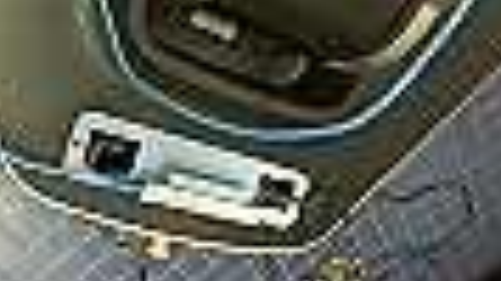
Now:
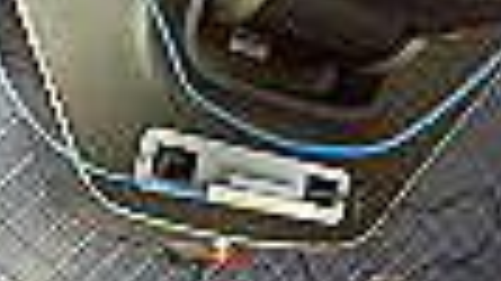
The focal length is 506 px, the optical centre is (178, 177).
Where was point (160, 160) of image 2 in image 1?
[93, 149]
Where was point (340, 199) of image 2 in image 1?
[294, 205]
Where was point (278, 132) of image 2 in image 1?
[233, 126]
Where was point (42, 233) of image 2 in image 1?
out of view
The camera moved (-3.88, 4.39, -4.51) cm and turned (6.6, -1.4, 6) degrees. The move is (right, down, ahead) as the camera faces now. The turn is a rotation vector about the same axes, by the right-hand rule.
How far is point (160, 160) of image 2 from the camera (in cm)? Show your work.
In image 1: (93, 149)
Lens distortion: small
Corrected for the turn = (93, 149) rotated by (-6.6, 1.4, -6) degrees = (106, 216)
Parallax in y = 216 - 160 = 56 px
Pixels from centre = 216 - 177 = 39 px
Depth = (focal length * move down - pixels from centre * move ahead) / parallax = (506 * 4.39 - 39 * (-4.51)) / 56 = (2221.34 - (-175.89)) / 56 = 2397.23 / 56 = 42.8 cm
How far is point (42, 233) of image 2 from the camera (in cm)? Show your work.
In image 1: out of view, so can't triangulate
Depth ~ 76.5 cm
